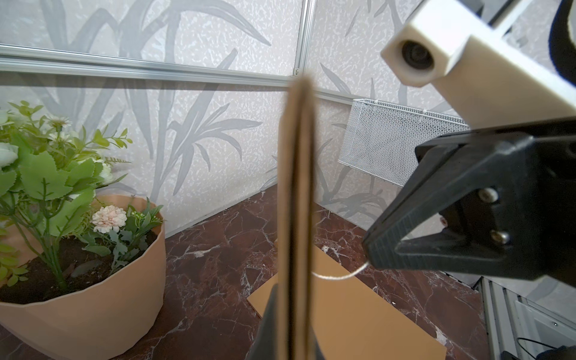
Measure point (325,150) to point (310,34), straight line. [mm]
386 mm
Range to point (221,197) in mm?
697 mm
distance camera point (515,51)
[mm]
88 mm
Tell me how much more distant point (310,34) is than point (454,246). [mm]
588 mm
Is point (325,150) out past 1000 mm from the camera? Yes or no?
no
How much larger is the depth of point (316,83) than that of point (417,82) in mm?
626 mm
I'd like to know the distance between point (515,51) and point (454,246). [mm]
94 mm
